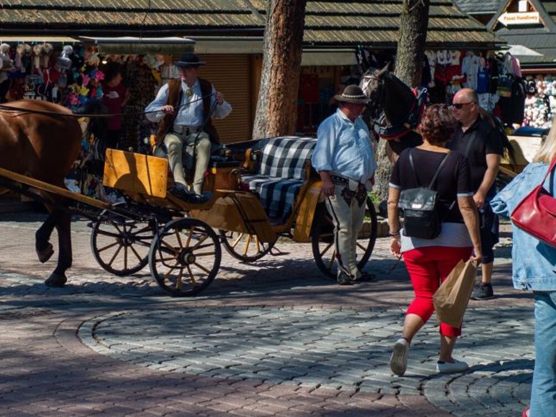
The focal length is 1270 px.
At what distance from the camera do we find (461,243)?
8.54m

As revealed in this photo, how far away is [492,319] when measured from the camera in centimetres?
1079

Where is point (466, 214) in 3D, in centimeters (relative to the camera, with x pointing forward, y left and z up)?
(835, -125, -4)

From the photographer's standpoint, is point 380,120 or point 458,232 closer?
point 458,232

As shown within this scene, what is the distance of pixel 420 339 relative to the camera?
994cm

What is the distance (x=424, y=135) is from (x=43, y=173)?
5495 millimetres

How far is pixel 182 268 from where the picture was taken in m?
12.2

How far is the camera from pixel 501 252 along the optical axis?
50.3 feet

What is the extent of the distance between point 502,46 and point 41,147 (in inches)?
551

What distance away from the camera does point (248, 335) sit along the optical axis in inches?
398

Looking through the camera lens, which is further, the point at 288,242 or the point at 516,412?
the point at 288,242

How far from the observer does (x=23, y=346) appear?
9.79 meters

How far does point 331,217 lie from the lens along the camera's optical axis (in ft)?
42.1

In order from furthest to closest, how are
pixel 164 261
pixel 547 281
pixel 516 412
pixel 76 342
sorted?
pixel 164 261
pixel 76 342
pixel 516 412
pixel 547 281

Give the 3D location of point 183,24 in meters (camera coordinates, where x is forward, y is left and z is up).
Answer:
(21.09, 1.55, 3.04)

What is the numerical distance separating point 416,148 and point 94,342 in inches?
117

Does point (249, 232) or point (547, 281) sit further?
point (249, 232)

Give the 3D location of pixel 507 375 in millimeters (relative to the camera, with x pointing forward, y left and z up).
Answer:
(8643, -1574, -1150)

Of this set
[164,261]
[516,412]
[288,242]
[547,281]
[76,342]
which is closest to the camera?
[547,281]

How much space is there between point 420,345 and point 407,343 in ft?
4.78

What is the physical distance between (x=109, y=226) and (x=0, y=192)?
5.21 m

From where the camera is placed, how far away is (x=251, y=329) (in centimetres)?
1038

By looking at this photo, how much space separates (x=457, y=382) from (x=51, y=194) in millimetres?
5829
